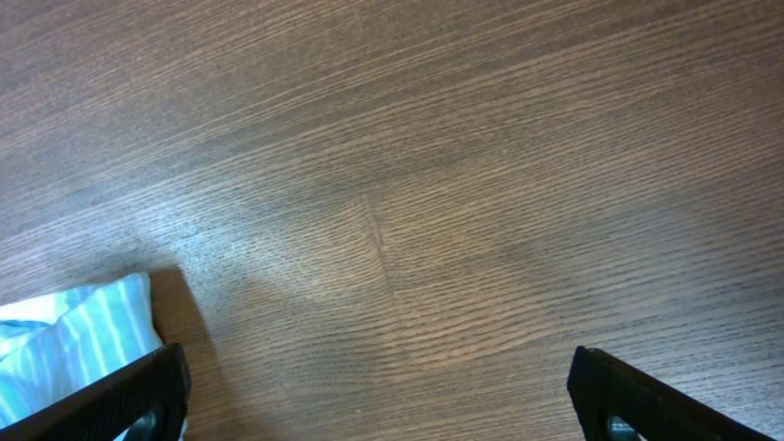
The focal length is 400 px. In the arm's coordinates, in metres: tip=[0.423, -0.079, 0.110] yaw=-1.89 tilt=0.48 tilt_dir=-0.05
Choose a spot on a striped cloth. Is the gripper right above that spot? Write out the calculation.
Striped cloth: pixel (77, 331)
Spot straight below the gripper: (419, 291)
Gap right in the picture ≈ -0.213 m
Gap up in the picture ≈ -0.031 m
Picture right, in the arm's axes = (cos(yaw), sin(yaw)) = (cos(-1.89), sin(-1.89)) = (-0.314, -0.949)
Picture up, in the arm's axes = (-sin(yaw), cos(yaw)) = (0.949, -0.314)
Move = gap right · picture right + gap up · picture up = -0.213 · (-0.314, -0.949) + (-0.031) · (0.949, -0.314) = (0.037, 0.212) m
Target = tip + move = (0.423, -0.079) + (0.037, 0.212) = (0.460, 0.133) m
Length of the move = √(0.037² + 0.212²) = 0.215 m
Lined up (within 0.02 m)? 0.215 ≥ 0.02, so no
